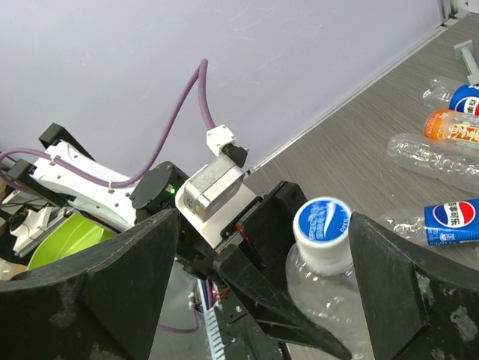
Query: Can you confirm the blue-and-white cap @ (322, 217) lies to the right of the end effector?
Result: yep
